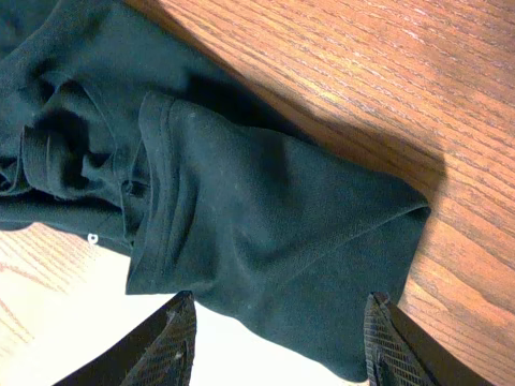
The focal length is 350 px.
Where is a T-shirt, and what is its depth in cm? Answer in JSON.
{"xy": [116, 145], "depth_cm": 24.0}
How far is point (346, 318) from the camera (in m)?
0.213
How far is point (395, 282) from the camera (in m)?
0.213
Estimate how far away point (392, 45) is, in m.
0.206
